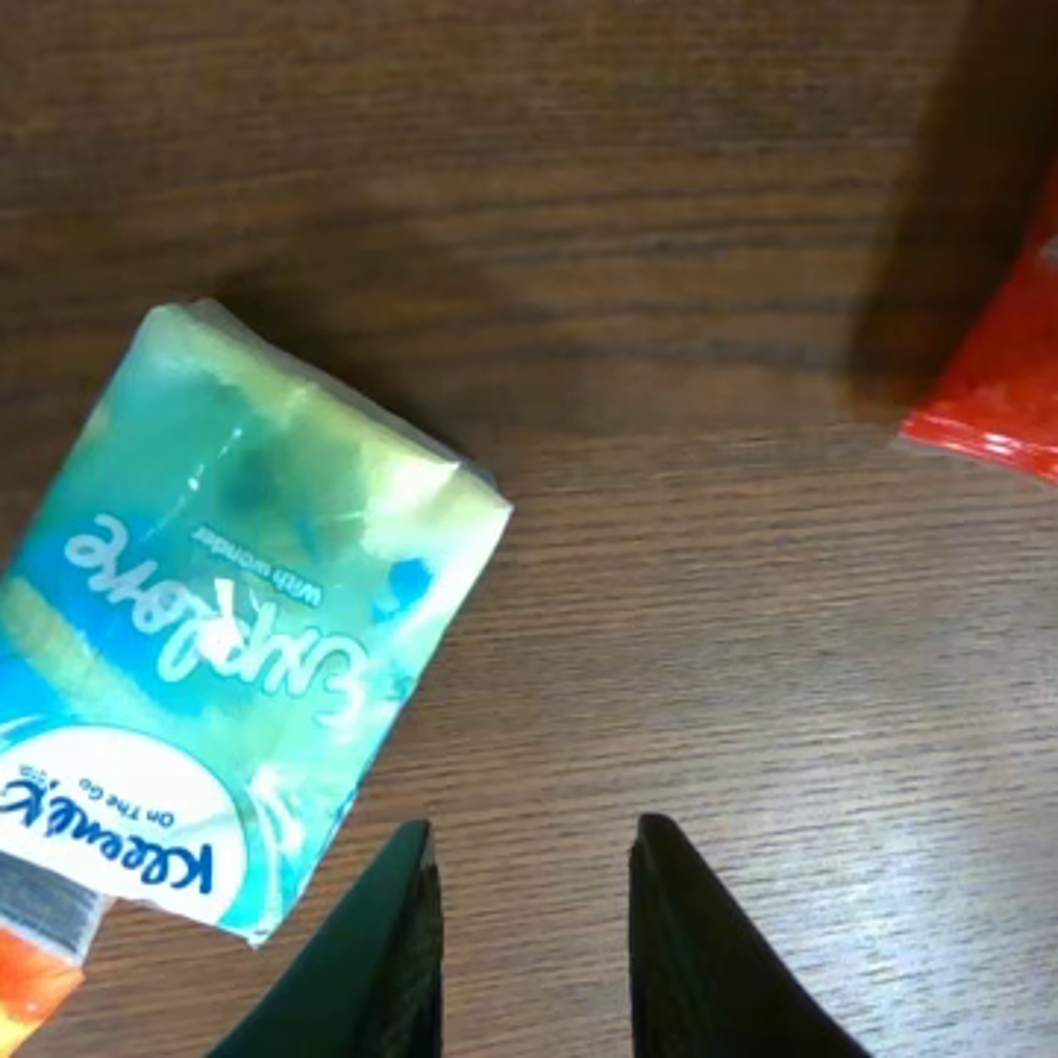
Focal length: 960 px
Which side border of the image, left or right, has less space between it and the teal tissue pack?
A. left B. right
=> A.
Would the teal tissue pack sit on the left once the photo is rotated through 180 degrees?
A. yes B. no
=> B.
